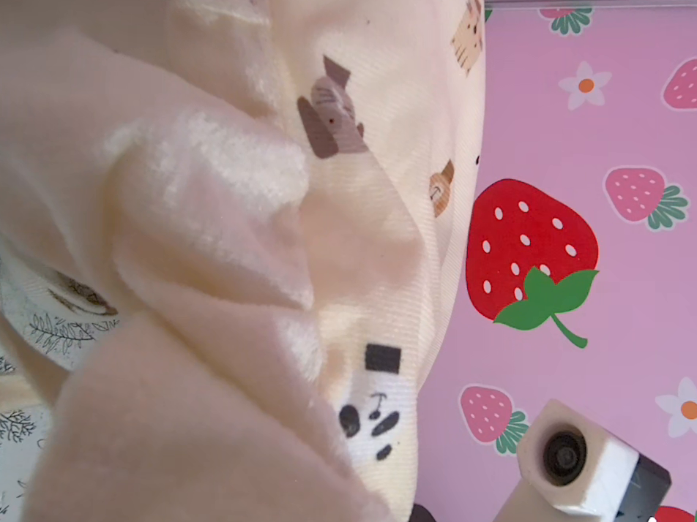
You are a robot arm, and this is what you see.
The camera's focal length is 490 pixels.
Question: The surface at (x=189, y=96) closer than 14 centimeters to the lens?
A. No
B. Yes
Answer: B

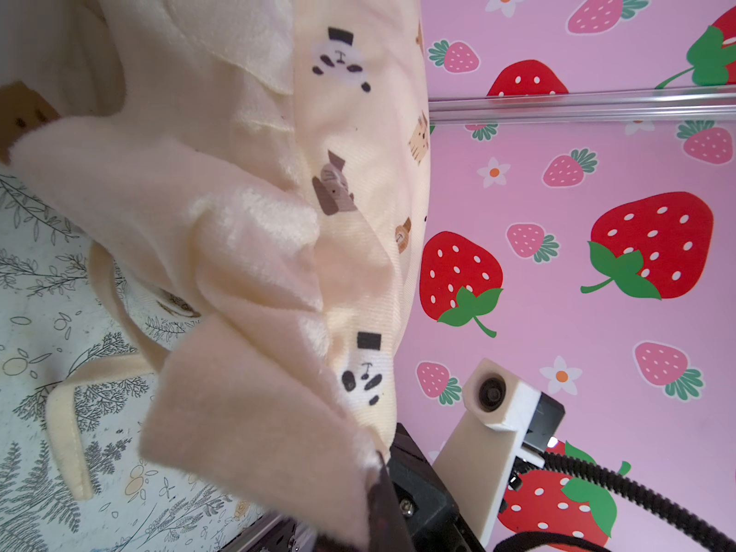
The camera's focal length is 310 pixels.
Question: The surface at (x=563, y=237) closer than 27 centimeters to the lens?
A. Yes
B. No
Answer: B

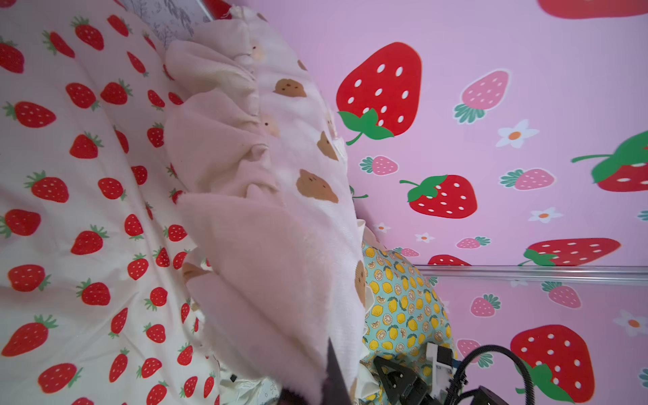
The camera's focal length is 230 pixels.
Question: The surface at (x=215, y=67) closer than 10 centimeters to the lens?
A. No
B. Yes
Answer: A

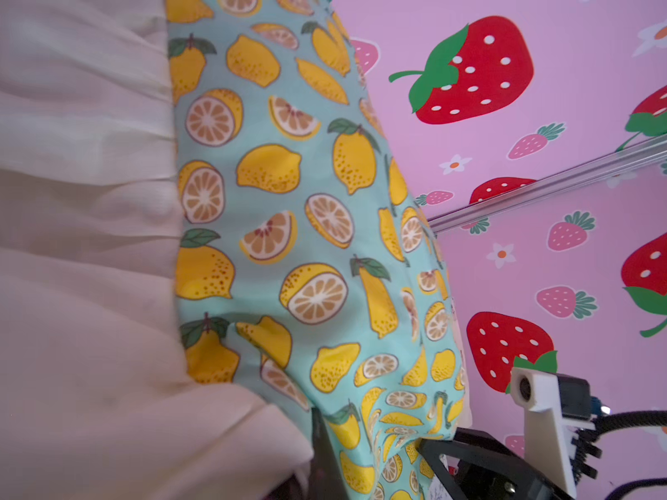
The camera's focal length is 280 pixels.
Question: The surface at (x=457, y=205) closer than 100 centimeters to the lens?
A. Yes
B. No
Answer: A

